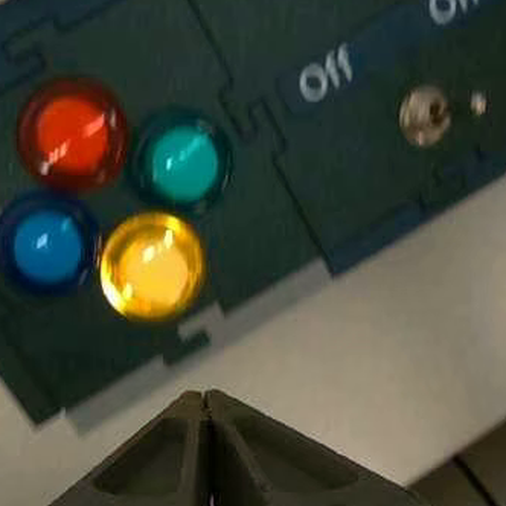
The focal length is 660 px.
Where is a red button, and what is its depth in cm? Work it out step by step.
Pixel: (70, 121)
Edges: (72, 80), (72, 189)
Size in the image = 189 - 80 = 109 px
Actual size ≈ 3.1 cm
Distance = focal length * actual size / size in the image = 660 * 3.1 / 109 = 18.8 cm
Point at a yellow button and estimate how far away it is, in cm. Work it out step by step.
Pixel: (151, 255)
Edges: (153, 212), (153, 319)
Size in the image = 319 - 212 = 107 px
Actual size ≈ 3.3 cm
Distance = focal length * actual size / size in the image = 660 * 3.3 / 107 = 20.4 cm
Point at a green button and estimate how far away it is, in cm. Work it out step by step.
Pixel: (183, 153)
Edges: (185, 125), (185, 203)
Size in the image = 203 - 125 = 78 px
Actual size ≈ 2.2 cm
Distance = focal length * actual size / size in the image = 660 * 2.2 / 78 = 18.6 cm
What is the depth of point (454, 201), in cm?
21.7
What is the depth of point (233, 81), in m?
0.198
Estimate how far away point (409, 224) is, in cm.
21.7
